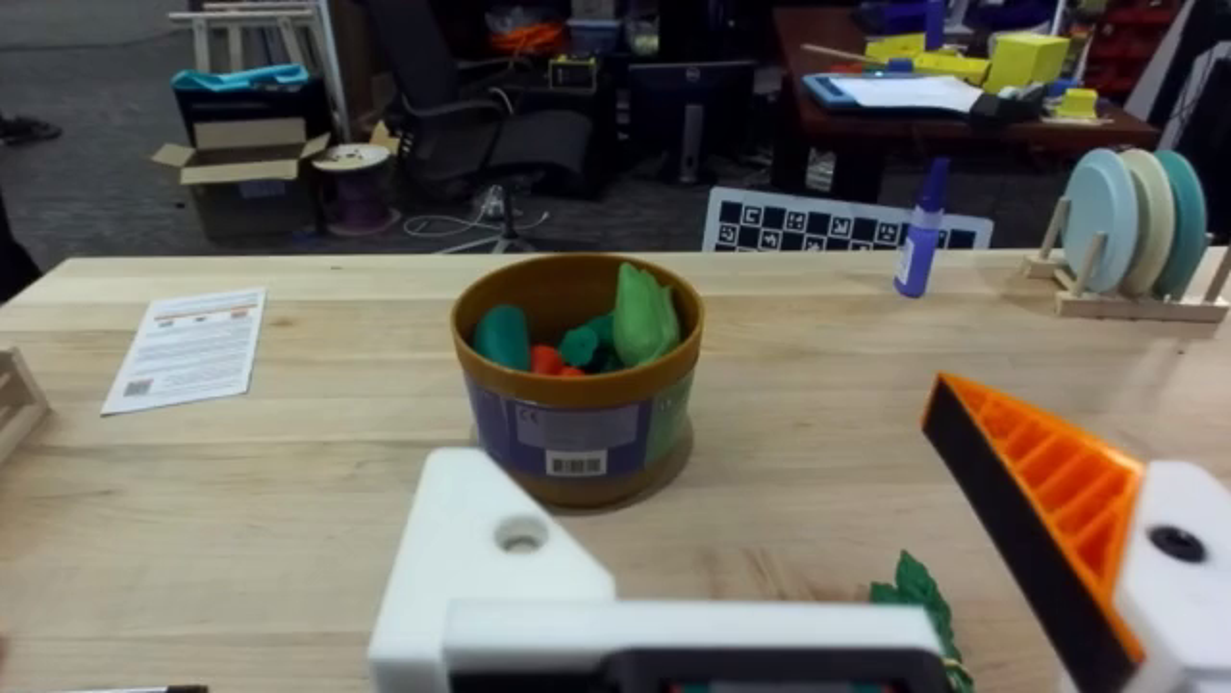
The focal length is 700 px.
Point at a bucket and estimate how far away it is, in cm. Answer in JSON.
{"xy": [587, 436], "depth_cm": 37.2}
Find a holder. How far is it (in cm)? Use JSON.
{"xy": [1080, 305], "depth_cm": 57.3}
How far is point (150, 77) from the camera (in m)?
5.24
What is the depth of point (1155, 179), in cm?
53.1
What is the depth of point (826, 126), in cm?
144.8
